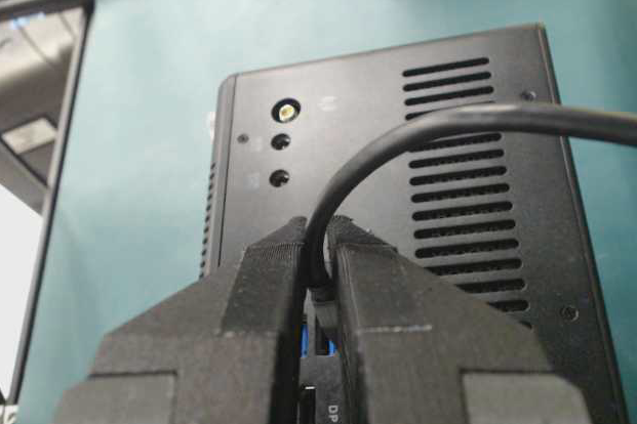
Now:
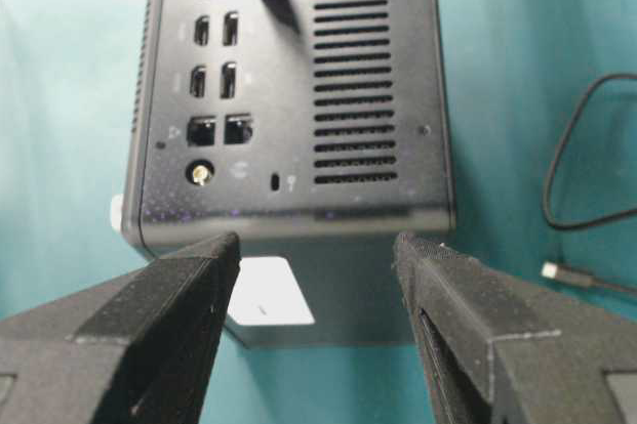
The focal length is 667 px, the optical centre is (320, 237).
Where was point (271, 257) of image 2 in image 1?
out of view
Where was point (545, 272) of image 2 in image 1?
out of view
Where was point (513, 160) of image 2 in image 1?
out of view
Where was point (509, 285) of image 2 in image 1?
on the gripper
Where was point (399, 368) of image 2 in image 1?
out of view
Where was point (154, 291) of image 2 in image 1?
on the gripper
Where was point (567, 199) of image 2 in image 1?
out of view
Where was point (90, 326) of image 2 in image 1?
on the gripper
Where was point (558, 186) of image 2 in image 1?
out of view
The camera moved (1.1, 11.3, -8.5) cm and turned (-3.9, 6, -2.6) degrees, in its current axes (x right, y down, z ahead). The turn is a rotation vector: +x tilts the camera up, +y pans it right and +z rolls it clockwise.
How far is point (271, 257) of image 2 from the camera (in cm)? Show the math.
In image 1: out of view, so can't triangulate
Depth ≈ 24.6 cm
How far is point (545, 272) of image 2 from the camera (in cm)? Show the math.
In image 1: out of view, so can't triangulate
Depth ≈ 40.6 cm
